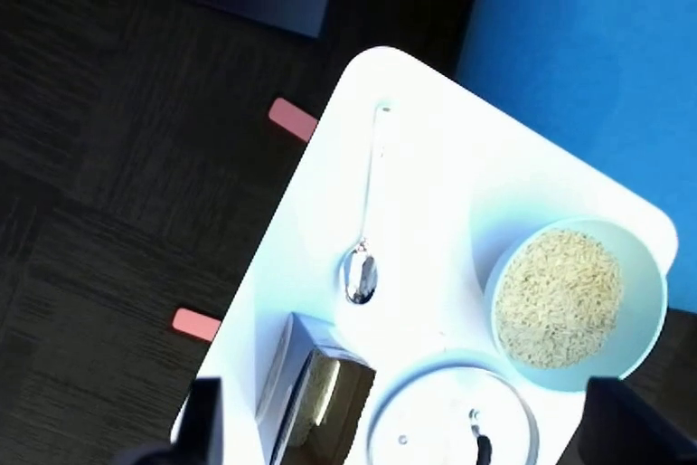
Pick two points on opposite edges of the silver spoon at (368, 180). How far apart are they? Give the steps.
Actual span ≈ 16.6 cm
Endpoints: (357, 304), (374, 113)
Apparent span = √((374 - 357)² + (304 - 113)²) = 192 px
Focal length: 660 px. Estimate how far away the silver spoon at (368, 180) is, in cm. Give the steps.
Distance = focal length × actual span / apparent span = 660 × 16.6 / 192 = 57.1 cm
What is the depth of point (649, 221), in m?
0.611
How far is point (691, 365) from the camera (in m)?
1.360
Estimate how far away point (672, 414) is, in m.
1.375
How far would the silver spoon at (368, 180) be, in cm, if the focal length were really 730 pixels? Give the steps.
Distance = focal length × actual span / apparent span = 730 × 16.6 / 192 = 63.1 cm
